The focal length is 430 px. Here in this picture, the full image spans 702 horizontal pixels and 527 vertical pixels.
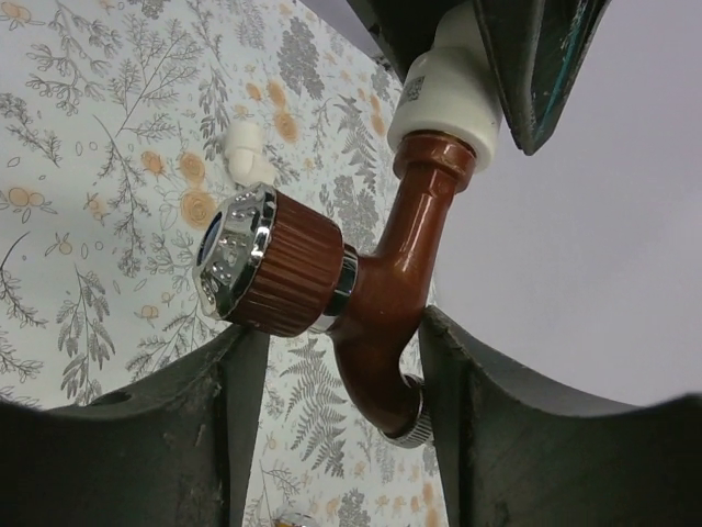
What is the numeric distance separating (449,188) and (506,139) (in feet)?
2.10

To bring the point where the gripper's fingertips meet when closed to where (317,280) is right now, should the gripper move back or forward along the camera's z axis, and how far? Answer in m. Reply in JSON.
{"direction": "back", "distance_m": 0.040}

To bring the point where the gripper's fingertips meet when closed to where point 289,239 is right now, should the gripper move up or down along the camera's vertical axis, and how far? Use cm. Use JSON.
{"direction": "up", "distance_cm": 2.4}

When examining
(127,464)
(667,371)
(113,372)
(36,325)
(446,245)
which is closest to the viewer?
(127,464)

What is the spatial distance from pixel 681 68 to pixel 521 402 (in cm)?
71.5

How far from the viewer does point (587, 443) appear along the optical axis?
48 millimetres

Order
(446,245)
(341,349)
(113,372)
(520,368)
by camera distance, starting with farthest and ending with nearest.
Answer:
(446,245) > (113,372) > (341,349) > (520,368)

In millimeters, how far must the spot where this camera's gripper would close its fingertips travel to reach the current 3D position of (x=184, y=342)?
252

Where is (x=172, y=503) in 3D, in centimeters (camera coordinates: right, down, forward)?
(-2.9, 3.9, 6.9)

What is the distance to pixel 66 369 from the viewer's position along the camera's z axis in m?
0.28

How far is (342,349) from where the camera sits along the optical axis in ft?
0.42

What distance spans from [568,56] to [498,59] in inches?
1.08

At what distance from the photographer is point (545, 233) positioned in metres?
0.66

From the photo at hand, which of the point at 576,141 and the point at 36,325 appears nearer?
the point at 36,325

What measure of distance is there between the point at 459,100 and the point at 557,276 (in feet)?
1.93

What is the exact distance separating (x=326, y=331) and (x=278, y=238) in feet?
0.11

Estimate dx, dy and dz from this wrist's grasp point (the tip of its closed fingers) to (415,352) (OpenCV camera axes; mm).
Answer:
(102, 116, 502)

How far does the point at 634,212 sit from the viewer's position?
1.943 ft

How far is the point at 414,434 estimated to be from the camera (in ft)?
0.43

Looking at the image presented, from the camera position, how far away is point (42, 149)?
0.982 feet

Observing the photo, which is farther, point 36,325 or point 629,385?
point 629,385

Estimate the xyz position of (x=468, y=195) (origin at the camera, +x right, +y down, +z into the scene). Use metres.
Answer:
(0.206, -0.119, 0.740)

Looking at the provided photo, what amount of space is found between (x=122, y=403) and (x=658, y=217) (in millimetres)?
685

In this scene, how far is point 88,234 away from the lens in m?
0.31

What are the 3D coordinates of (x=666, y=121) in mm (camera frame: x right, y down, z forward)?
(430, -195, 577)

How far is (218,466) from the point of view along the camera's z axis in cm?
8.9

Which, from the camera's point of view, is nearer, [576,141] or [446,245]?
[576,141]
